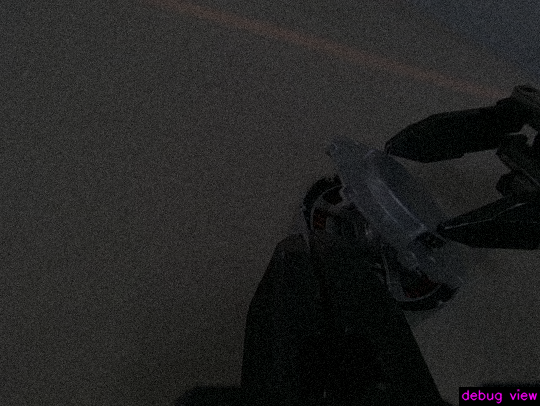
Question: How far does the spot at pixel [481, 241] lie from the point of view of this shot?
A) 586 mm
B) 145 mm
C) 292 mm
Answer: B)

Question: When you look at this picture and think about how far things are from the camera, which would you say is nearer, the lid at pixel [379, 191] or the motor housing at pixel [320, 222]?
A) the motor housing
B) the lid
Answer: B)

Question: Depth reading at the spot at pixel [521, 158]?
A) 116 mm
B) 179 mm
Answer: B)

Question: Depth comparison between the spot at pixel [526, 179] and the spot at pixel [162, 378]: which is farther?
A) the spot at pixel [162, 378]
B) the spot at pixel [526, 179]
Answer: B)

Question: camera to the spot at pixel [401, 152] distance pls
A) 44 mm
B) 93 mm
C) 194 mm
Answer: C)

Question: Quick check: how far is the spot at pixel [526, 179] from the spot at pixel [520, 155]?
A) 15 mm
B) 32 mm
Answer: A)

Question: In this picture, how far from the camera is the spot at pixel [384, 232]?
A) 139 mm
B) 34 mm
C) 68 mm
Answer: A)

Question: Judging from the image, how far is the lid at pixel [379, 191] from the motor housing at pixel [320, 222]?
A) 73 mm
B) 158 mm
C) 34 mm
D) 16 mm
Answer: C)

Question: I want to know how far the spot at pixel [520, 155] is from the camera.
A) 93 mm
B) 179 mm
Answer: B)

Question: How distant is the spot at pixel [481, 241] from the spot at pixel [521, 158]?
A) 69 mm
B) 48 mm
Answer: A)

